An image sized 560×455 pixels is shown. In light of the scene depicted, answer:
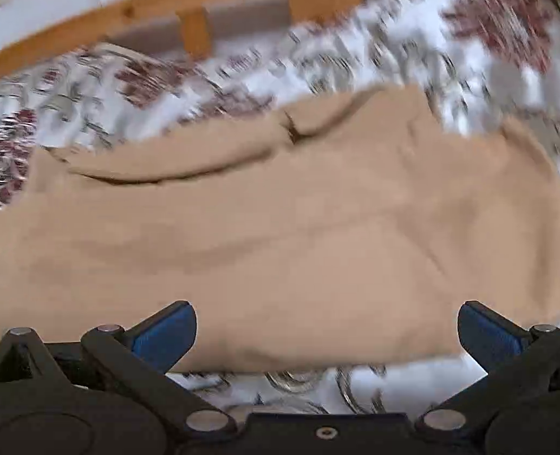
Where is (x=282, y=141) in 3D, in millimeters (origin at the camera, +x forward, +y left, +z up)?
(359, -2, 78)

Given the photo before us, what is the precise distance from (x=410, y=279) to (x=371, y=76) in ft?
0.929

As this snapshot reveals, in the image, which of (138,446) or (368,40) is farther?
(368,40)

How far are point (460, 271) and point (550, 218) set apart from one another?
0.067 meters

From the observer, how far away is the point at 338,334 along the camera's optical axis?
22.9 centimetres

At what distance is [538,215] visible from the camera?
0.696 ft

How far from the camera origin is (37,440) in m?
0.048

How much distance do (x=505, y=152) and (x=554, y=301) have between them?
5.16 inches

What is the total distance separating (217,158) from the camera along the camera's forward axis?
0.363 meters

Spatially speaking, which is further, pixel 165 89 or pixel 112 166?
pixel 165 89

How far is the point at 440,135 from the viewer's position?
0.323 metres

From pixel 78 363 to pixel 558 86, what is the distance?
0.458 meters

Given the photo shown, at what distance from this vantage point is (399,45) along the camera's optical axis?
438mm

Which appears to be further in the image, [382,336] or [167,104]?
[167,104]

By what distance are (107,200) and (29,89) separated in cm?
36.5

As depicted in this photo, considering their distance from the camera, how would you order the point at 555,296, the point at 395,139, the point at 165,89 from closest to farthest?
1. the point at 555,296
2. the point at 395,139
3. the point at 165,89

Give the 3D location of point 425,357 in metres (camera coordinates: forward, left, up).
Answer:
(0.201, -0.077, -0.071)

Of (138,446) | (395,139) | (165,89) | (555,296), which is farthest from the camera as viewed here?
(165,89)

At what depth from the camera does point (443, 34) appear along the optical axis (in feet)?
1.292

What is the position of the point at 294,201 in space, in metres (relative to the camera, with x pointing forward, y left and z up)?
(0.311, -0.011, 0.020)

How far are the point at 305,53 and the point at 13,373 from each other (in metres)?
0.540

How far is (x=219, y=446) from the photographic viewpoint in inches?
2.12

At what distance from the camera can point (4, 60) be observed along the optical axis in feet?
2.025
